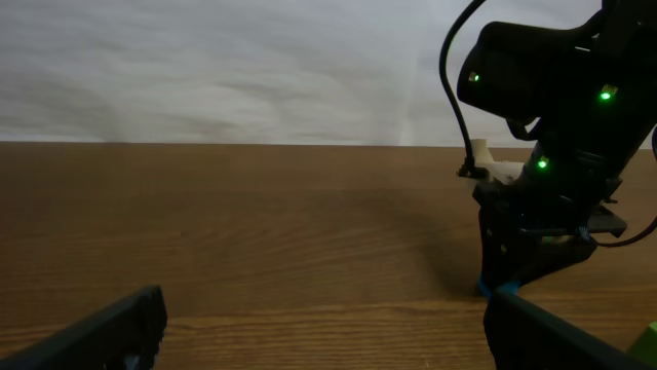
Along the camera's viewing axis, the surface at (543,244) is 10 in out.
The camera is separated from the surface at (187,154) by 23 in.
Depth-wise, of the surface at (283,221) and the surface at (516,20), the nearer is the surface at (283,221).
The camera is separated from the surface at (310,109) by 24 in.
